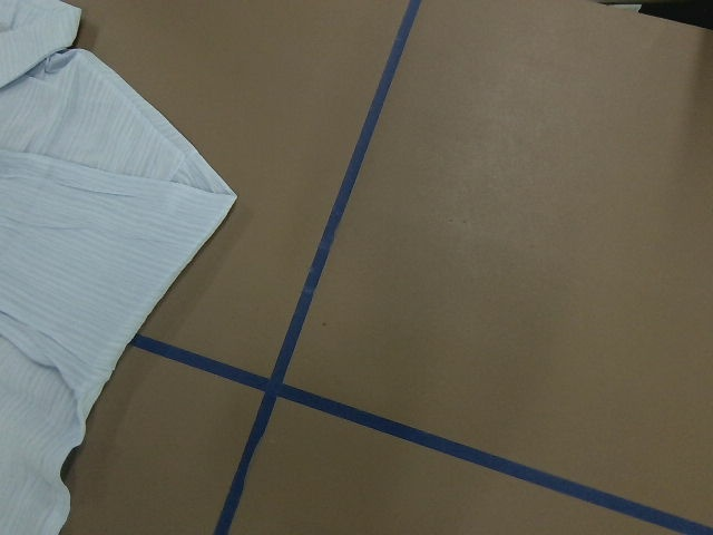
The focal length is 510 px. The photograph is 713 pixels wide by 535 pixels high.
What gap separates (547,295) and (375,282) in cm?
13.2

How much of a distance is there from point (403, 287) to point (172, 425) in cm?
20.3

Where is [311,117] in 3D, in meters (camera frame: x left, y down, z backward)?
(0.040, -0.127, -0.441)

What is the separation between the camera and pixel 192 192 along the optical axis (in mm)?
426

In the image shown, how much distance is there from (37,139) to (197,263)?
190mm

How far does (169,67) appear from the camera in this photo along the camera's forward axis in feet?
1.510

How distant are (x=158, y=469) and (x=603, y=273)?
14.35 inches

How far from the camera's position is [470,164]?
1.390 feet

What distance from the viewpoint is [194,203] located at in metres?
0.422

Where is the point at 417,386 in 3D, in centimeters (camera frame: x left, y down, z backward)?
(-4.4, 9.0, -38.3)

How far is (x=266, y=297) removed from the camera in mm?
405

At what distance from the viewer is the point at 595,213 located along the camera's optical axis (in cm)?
40.9

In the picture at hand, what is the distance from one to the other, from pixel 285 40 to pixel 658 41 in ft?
1.067

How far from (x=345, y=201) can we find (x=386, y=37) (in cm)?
15.8

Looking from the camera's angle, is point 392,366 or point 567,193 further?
point 567,193

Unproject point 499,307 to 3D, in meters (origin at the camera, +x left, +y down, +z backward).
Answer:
(-0.108, 0.032, -0.394)

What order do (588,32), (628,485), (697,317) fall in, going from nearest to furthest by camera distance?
1. (628,485)
2. (697,317)
3. (588,32)

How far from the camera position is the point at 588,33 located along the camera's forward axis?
448 mm

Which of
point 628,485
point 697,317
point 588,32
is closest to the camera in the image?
point 628,485

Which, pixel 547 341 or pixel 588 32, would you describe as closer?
pixel 547 341

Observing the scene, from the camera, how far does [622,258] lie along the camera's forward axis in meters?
0.399

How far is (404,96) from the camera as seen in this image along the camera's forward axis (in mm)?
442

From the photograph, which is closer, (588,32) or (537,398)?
(537,398)
